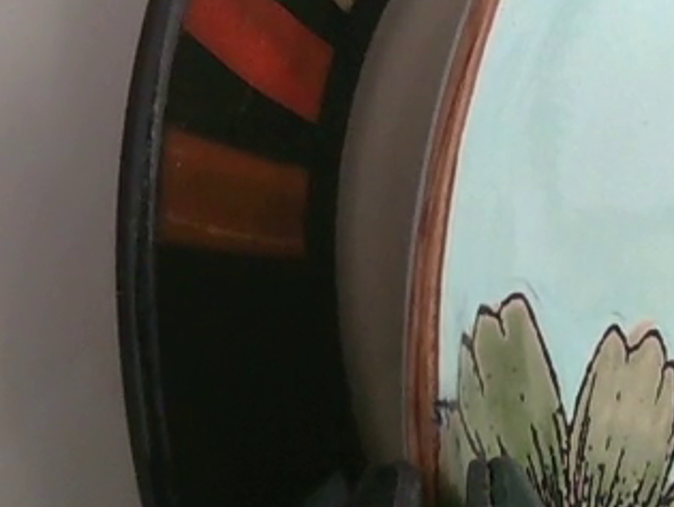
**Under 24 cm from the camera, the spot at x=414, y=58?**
Yes

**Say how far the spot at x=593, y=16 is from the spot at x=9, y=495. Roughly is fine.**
~11 cm

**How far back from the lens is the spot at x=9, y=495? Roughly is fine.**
~11 cm

